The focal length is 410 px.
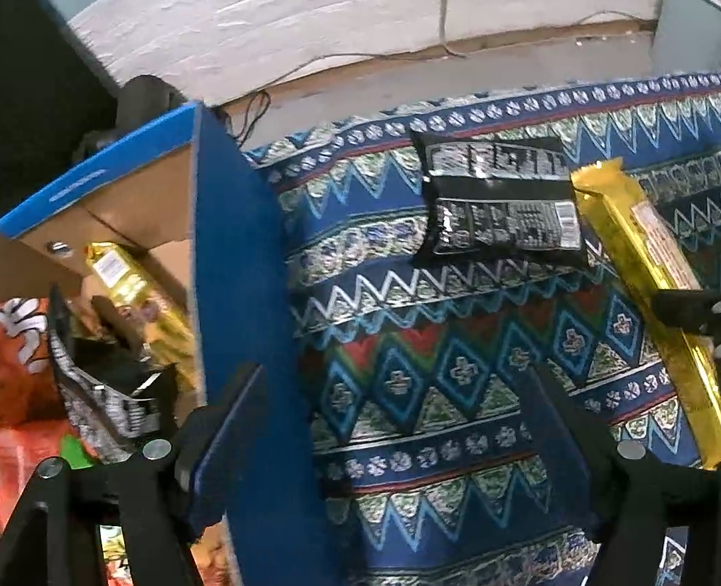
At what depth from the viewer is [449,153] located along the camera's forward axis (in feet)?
0.722

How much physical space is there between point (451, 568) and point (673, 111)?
13.85 inches

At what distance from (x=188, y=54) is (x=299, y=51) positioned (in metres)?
0.238

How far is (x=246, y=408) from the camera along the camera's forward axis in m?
0.100

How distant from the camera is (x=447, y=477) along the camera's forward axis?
196 millimetres

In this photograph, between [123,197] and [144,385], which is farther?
[123,197]

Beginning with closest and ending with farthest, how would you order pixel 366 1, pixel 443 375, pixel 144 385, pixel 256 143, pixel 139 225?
pixel 144 385, pixel 443 375, pixel 139 225, pixel 366 1, pixel 256 143

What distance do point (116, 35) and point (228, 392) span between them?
0.861 meters

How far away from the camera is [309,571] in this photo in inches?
6.30

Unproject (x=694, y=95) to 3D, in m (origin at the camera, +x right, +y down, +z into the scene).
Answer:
(0.277, -0.160, 0.224)

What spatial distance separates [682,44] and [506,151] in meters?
0.754

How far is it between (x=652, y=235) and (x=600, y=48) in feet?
2.712

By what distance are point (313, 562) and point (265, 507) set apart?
0.053 meters

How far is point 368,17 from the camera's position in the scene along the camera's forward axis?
2.224 ft

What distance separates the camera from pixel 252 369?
0.110 meters

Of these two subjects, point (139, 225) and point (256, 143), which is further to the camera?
point (256, 143)

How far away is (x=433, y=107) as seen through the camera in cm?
26.4

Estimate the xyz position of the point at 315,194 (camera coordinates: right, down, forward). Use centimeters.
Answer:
(-3.1, -6.7, 27.4)

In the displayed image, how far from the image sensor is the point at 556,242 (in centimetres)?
21.5

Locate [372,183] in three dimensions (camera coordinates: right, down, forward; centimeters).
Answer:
(0.7, -7.0, 25.7)

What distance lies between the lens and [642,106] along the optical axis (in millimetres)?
232

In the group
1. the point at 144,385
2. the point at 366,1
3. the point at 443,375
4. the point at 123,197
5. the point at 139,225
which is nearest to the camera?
the point at 144,385
